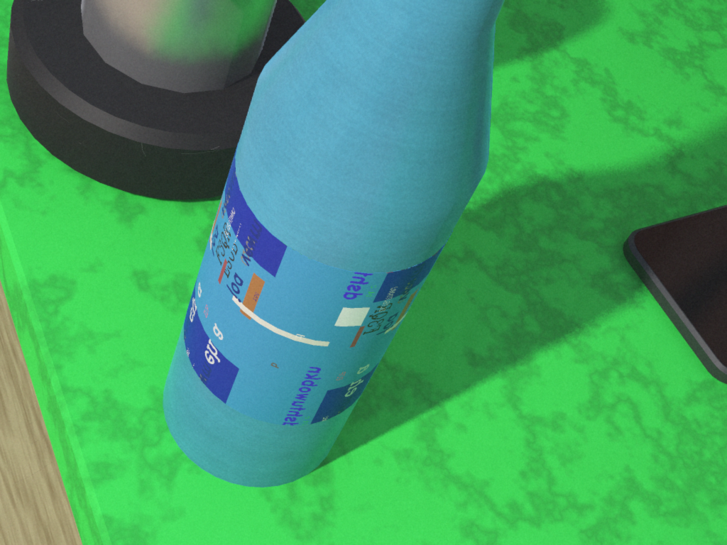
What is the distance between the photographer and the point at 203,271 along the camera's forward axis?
321mm

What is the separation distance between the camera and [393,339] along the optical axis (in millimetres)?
418

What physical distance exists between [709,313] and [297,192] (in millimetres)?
255

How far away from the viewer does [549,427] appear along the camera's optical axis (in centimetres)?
41.5

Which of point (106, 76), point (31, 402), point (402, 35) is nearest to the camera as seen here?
point (402, 35)

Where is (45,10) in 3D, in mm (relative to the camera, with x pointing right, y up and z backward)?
(-116, 96, -419)

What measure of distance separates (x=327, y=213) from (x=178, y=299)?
0.149 meters

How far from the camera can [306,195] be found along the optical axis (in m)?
0.264

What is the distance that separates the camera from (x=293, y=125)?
26.0cm

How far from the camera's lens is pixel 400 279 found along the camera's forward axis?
28.8cm

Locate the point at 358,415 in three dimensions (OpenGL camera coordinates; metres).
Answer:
(-0.002, -0.049, -0.394)

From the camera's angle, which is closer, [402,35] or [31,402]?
[402,35]

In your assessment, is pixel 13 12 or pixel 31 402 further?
pixel 31 402

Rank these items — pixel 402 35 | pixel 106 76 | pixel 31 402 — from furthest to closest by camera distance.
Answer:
1. pixel 31 402
2. pixel 106 76
3. pixel 402 35

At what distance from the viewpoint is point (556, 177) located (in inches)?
19.68

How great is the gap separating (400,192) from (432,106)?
22mm

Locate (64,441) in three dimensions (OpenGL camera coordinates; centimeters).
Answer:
(-9.6, -5.4, -36.6)

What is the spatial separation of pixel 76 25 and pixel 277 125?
18.6cm

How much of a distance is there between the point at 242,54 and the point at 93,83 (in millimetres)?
54

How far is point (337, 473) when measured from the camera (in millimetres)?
377

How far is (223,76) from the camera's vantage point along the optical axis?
0.415m

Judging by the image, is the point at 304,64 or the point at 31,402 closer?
the point at 304,64

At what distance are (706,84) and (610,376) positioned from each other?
20.8 centimetres
